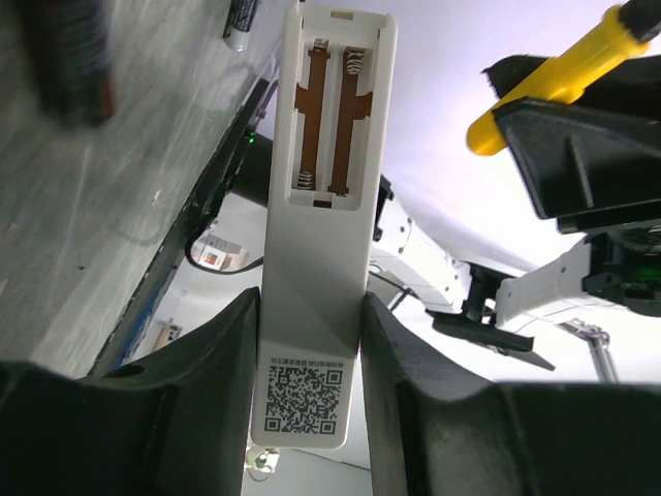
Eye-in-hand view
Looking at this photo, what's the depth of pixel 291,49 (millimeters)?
Approximately 118 millimeters

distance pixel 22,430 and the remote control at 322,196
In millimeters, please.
Approximately 104 millimeters

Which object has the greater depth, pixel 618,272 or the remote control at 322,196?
Pixel 618,272

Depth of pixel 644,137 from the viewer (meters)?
Approximately 0.164 meters

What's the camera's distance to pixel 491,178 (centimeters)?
Approximately 69.2 centimeters

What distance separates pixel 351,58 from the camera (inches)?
Approximately 4.9 inches

